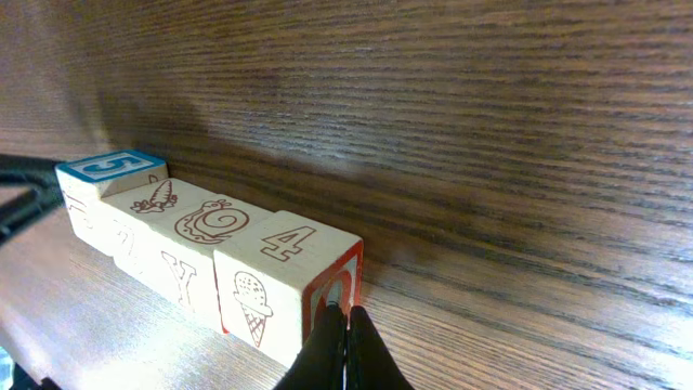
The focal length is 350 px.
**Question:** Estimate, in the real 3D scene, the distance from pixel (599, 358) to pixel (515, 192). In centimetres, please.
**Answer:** About 4.2 centimetres, straight-line.

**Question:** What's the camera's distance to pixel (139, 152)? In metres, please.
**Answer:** I'd estimate 0.156 metres.

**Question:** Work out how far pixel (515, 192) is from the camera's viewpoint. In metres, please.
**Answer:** Looks like 0.077 metres.

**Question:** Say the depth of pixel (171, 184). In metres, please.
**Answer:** Roughly 0.141 metres from the viewpoint.

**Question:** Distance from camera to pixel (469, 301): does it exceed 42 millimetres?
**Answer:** yes

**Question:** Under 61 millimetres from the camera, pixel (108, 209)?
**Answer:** no

